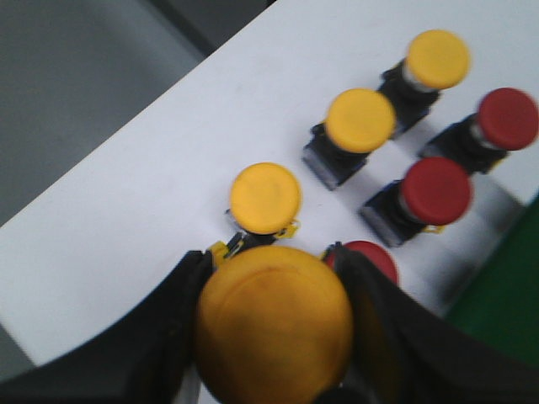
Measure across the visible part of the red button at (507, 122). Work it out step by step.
Real size: about 3.7 cm
Opposite edges: (507, 87), (507, 149)
Apparent size = 149 - 87 = 62 px
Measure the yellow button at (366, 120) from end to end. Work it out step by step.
Real size: about 3.9 cm
Opposite edges: (325, 120), (395, 120)
Apparent size = 395 - 325 = 70 px
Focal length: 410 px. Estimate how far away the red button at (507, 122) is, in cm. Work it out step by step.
Depth = focal length * real size / apparent size = 410 * 3.7 / 62 = 24.5 cm
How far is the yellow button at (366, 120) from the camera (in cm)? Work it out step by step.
Depth = focal length * real size / apparent size = 410 * 3.9 / 70 = 22.8 cm
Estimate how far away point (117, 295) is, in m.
0.263
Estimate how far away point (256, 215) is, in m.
0.210
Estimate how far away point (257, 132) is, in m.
0.303
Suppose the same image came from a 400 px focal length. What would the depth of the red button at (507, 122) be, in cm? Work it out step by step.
Depth = focal length * real size / apparent size = 400 * 3.7 / 62 = 23.9 cm
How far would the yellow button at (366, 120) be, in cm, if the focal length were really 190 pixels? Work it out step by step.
Depth = focal length * real size / apparent size = 190 * 3.9 / 70 = 10.6 cm
